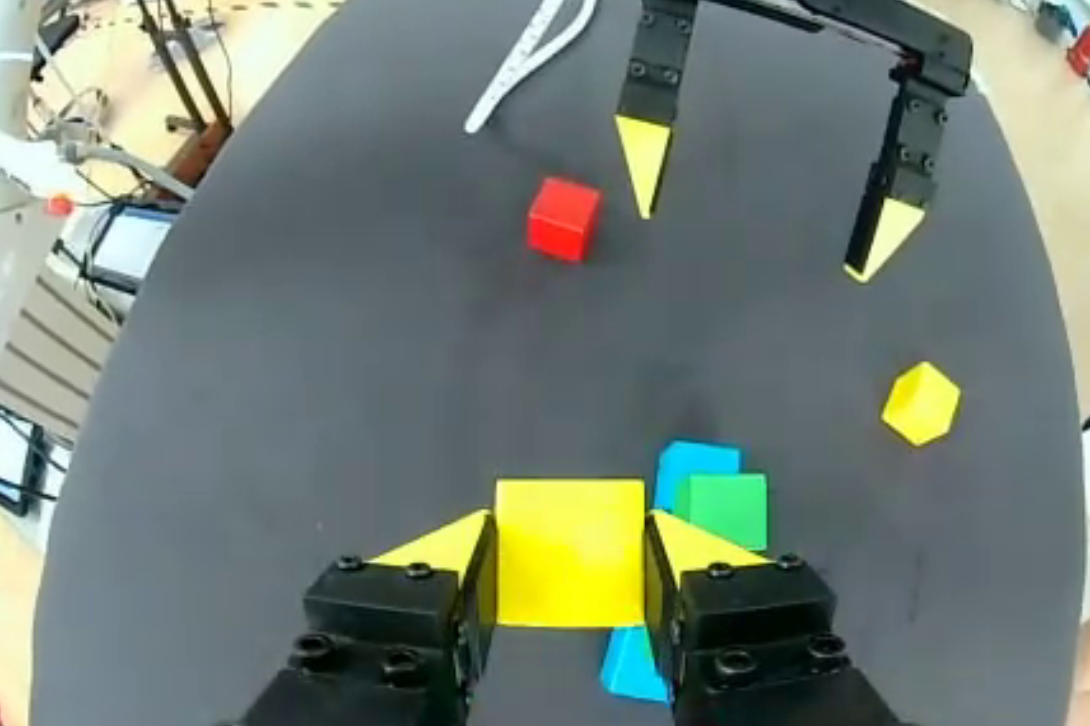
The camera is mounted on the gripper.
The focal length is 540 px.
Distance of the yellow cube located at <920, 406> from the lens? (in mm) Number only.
247
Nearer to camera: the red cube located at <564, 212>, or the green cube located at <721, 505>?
green cube
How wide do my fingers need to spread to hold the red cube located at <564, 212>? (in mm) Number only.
33
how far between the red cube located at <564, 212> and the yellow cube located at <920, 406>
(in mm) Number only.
217
